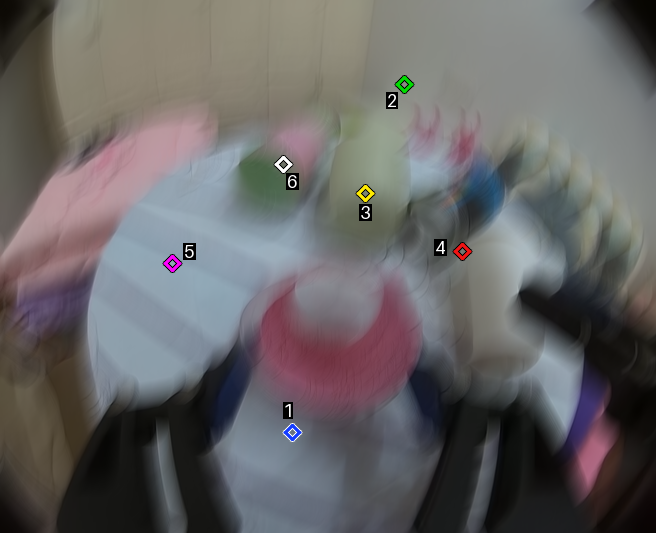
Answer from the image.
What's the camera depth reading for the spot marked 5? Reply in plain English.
The photo places the spot marked 5 at a depth of 18.4 cm.
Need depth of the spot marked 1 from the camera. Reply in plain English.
The spot marked 1 appears at a camera distance of 11.5 cm.
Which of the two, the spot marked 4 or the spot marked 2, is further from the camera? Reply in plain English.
Of the spot marked 4 and the spot marked 2, the camera is farther from the spot marked 2.
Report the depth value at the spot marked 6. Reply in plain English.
The depth of the spot marked 6 is 19.5 cm.
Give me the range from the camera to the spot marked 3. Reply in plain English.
From where the picture was taken, the spot marked 3 is about 17.6 cm away.
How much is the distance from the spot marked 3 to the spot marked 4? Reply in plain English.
The spot marked 3 and the spot marked 4 sit about 8.7 cm from each other.
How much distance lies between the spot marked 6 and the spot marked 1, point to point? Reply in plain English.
The distance separating the spot marked 6 and the spot marked 1 is roughly 19.3 cm.
